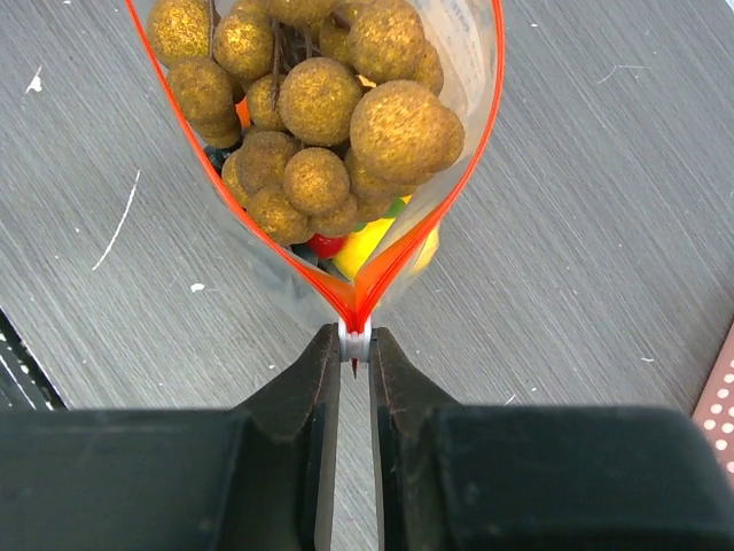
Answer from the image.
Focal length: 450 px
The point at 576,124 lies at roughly 0.41 m from the camera.
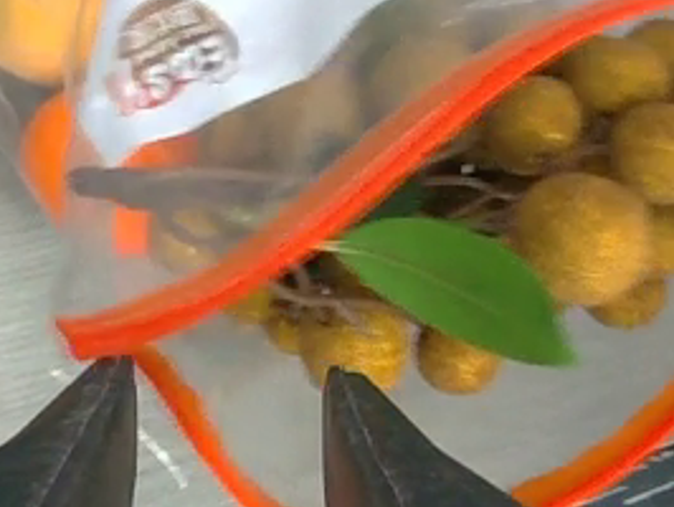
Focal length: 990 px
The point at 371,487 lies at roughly 0.10 m from the camera.
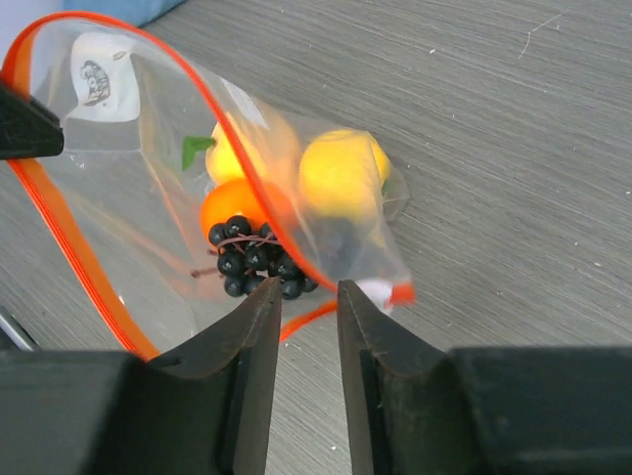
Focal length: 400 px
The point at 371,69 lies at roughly 0.41 m from the camera.
